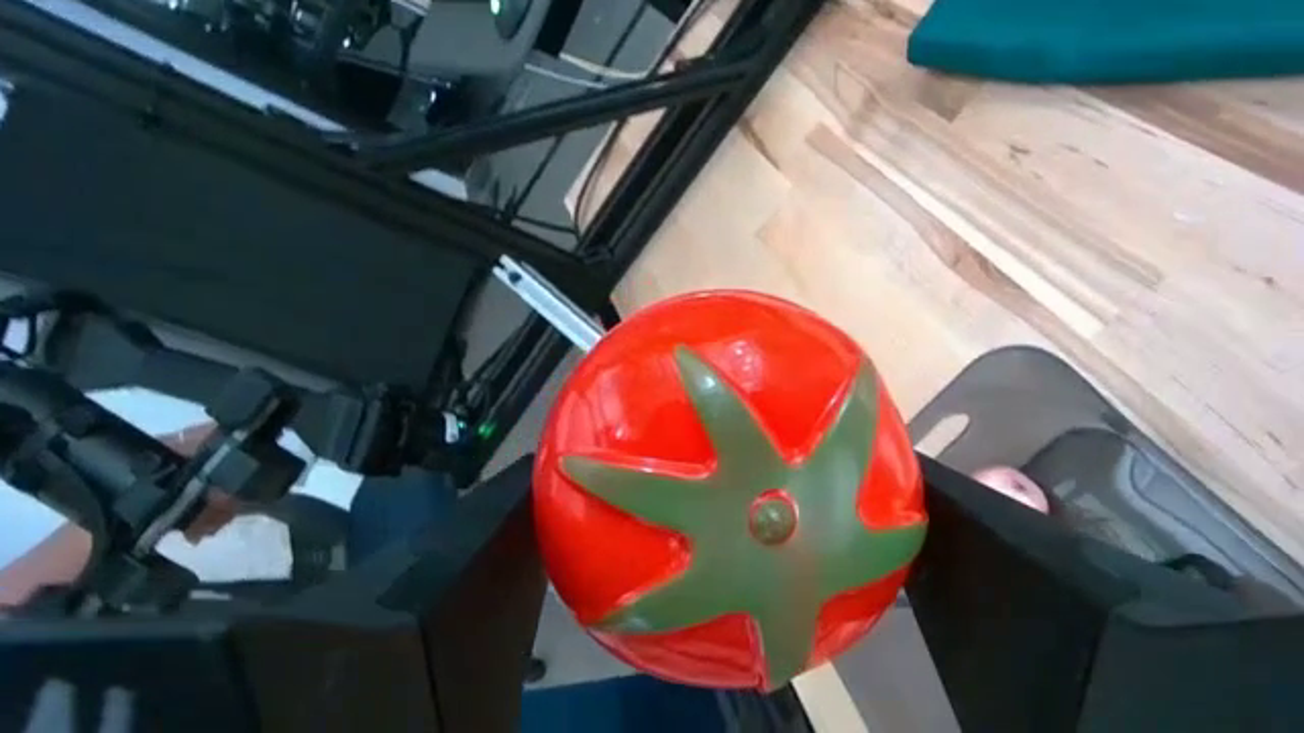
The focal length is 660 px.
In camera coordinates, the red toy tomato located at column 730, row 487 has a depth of 7.6 centimeters.
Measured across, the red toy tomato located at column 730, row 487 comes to 4.9 centimeters.
